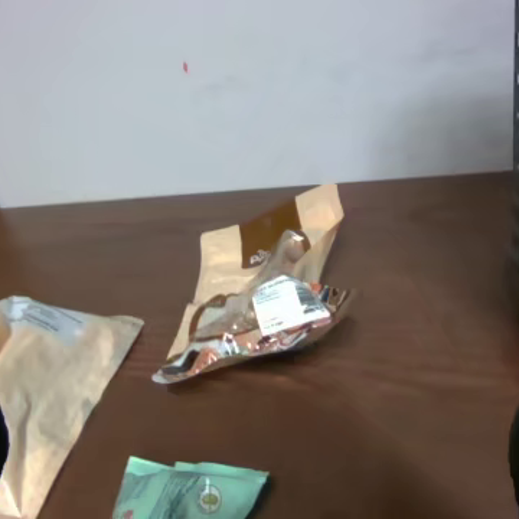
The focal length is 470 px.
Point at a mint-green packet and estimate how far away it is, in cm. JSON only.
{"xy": [185, 490], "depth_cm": 23.2}
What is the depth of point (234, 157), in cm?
62.6
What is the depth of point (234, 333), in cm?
33.6
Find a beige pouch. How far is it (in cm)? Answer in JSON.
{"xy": [41, 362], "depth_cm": 34.8}
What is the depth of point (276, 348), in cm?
31.9
